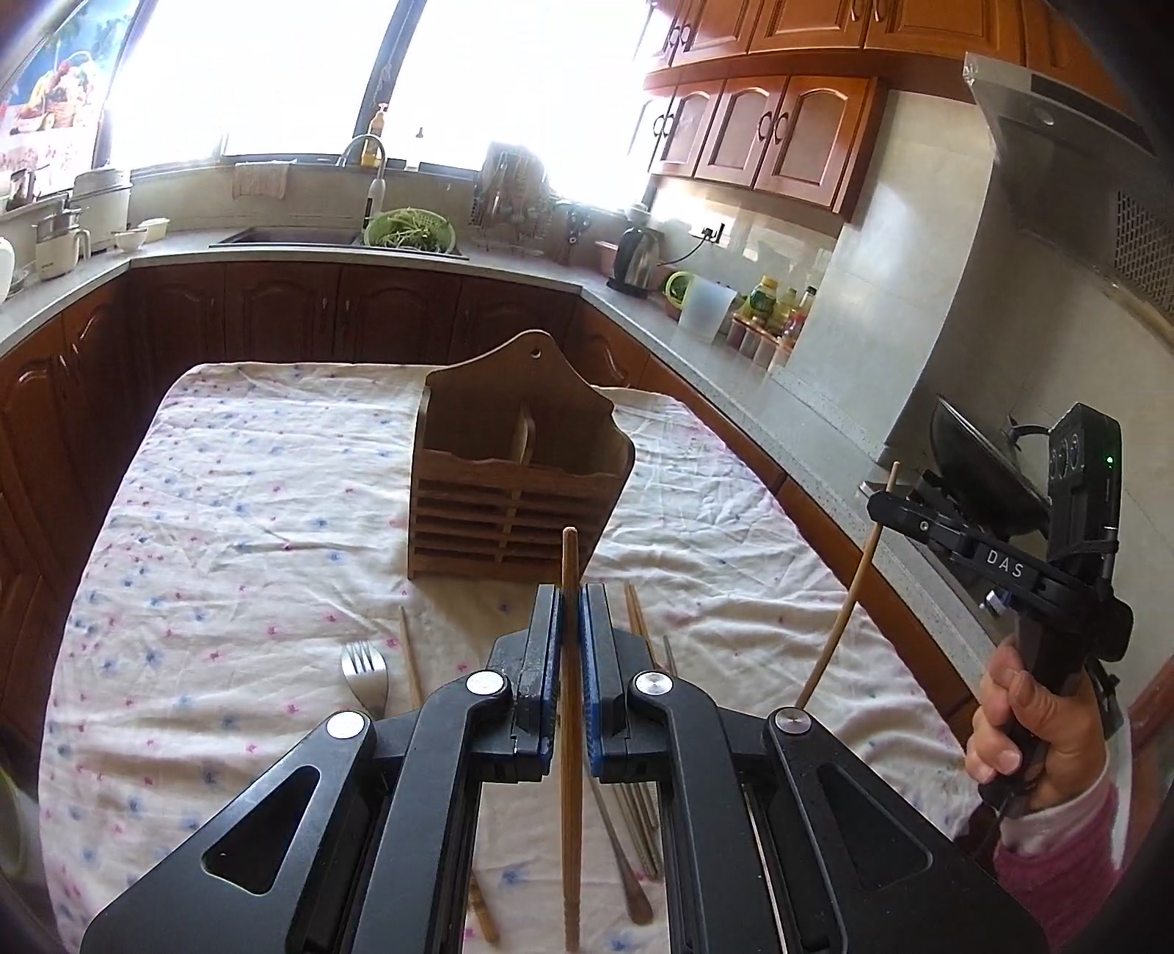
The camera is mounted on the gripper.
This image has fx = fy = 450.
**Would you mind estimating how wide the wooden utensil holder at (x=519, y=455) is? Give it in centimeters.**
roughly 14.5 cm

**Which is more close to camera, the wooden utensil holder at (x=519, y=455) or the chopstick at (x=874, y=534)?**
the chopstick

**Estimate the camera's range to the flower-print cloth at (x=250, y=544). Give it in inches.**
roughly 11.7 in

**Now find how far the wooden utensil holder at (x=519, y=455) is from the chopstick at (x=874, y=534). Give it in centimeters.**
roughly 22.9 cm

